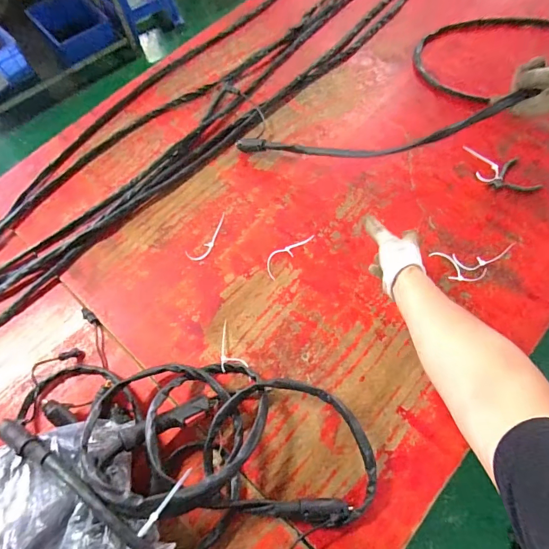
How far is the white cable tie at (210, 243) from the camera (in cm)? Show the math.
Opposite edges: (224, 215), (186, 256)
Actual size ≈ 12.8 cm
Size in pixels = √((224 - 186)² + (256 - 215)²) = 56 px
Focal length ≈ 370 px
Depth = focal length × actual size / size in pixels = 370 × 12.8 / 56 = 84.6 cm
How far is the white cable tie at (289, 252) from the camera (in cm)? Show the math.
Opposite edges: (313, 234), (271, 278)
Actual size ≈ 13.6 cm
Size in pixels = √((313 - 271)² + (278 - 234)²) = 61 px
Depth = focal length × actual size / size in pixels = 370 × 13.6 / 61 = 82.5 cm
